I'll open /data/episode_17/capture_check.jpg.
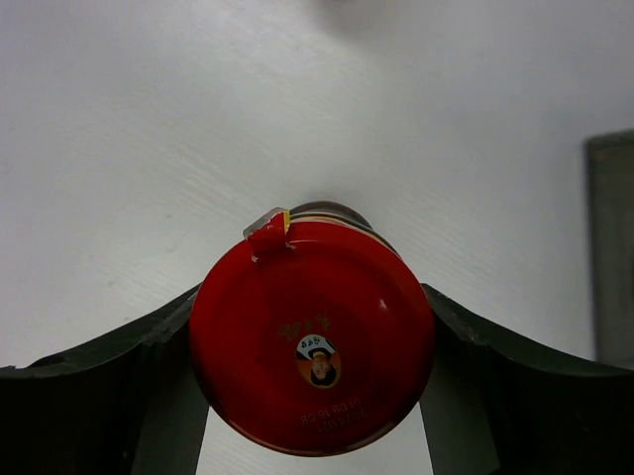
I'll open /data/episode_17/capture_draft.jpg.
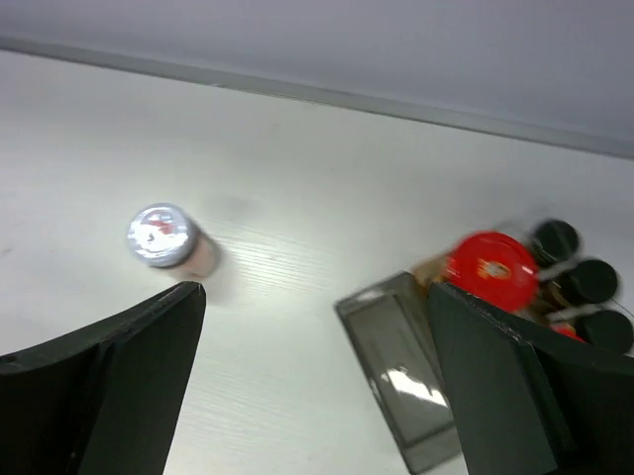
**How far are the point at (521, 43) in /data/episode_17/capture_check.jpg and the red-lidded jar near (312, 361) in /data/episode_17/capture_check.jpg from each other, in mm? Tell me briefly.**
Straight line: 221 mm.

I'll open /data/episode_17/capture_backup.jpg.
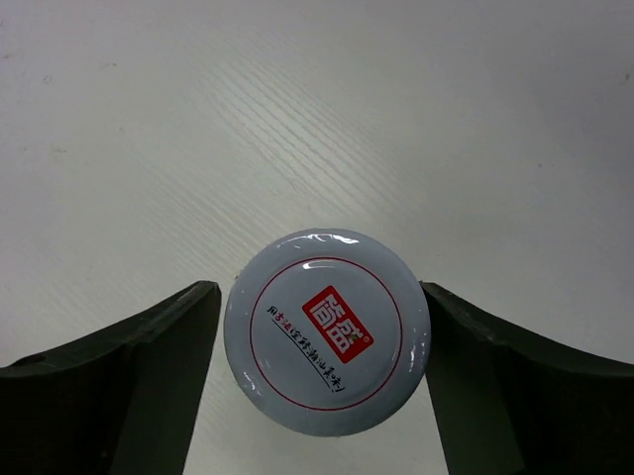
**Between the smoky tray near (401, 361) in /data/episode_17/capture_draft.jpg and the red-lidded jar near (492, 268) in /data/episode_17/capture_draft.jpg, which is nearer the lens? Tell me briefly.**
The red-lidded jar is closer.

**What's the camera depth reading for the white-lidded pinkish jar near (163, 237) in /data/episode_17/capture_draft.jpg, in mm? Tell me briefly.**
Approximately 364 mm.

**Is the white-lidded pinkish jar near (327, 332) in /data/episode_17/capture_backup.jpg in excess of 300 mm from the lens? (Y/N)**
N

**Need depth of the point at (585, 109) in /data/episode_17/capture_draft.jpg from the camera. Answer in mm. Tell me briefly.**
The depth is 457 mm.

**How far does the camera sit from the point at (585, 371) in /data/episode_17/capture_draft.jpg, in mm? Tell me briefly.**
Looks like 62 mm.

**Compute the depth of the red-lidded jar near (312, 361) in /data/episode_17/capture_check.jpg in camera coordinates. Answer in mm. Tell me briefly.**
That's 98 mm.

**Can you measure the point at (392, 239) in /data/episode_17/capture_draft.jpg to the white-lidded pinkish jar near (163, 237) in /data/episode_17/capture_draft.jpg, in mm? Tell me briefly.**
Best guess: 244 mm.

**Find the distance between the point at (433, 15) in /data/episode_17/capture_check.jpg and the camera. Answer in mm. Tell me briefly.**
Estimated at 218 mm.

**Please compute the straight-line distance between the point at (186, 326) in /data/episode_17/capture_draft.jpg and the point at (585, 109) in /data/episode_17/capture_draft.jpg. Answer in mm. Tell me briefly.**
About 521 mm.

